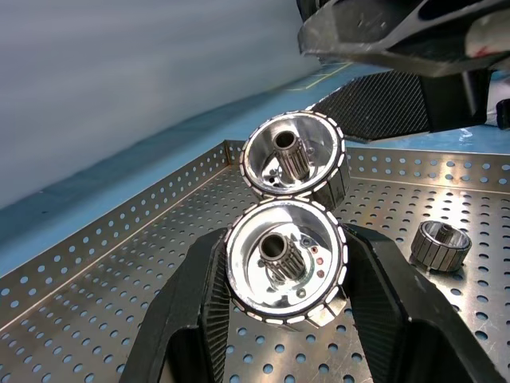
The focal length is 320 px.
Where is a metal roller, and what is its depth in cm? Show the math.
Location: (295, 155)
Endpoints: (243, 147), (346, 164)
Size in pixels = √((346 - 243)² + (164 - 147)²) = 104 px
True size ≈ 3.5 cm
Distance from the camera = focal length · true size / size in pixels = 320 · 3.5 / 104 = 10.8 cm
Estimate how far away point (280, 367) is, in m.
0.192
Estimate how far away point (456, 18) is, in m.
0.062
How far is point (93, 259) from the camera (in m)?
0.322
